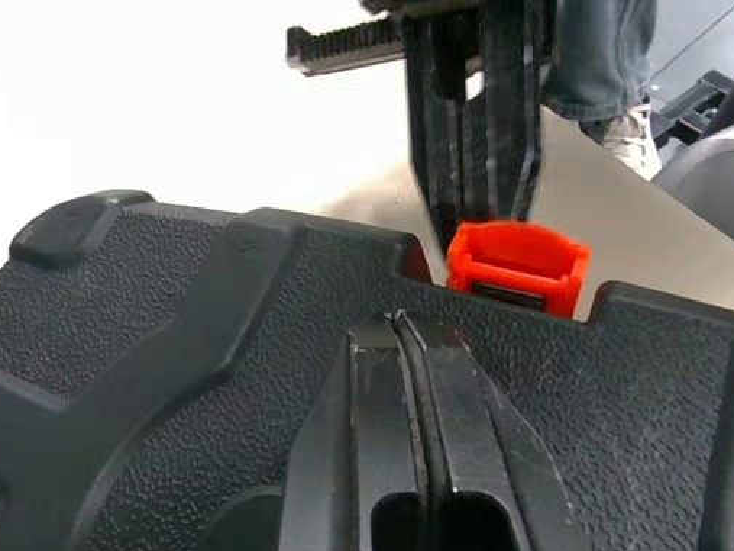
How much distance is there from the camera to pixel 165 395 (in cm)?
11.3

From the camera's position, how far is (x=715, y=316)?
106mm

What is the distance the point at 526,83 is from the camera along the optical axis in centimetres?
12.9

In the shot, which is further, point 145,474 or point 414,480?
point 145,474

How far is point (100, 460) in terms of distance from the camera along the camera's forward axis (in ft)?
0.352

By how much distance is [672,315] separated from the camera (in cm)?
10.6

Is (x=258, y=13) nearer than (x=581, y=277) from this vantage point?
No

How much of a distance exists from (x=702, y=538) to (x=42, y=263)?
0.148 metres

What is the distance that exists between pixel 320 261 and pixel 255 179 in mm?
101

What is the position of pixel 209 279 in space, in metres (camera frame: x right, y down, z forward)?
(-0.035, 0.001, 0.127)

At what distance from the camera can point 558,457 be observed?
0.089 meters

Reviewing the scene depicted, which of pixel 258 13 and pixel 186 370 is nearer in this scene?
pixel 186 370

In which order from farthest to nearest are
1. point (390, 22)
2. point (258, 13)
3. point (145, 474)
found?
point (258, 13), point (390, 22), point (145, 474)

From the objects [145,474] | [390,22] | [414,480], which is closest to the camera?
[414,480]

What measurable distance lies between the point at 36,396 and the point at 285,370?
0.060 meters

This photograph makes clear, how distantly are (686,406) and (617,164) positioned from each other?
0.379ft

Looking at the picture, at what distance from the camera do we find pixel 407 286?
11.4 centimetres

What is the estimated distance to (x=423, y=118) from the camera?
0.465 ft

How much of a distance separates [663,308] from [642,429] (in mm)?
28

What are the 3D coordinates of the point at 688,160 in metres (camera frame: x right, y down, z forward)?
(0.175, -0.063, 0.318)

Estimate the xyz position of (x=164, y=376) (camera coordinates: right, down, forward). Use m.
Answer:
(-0.042, 0.021, 0.116)

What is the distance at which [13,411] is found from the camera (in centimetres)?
12.2

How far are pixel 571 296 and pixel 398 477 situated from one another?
7.1 centimetres
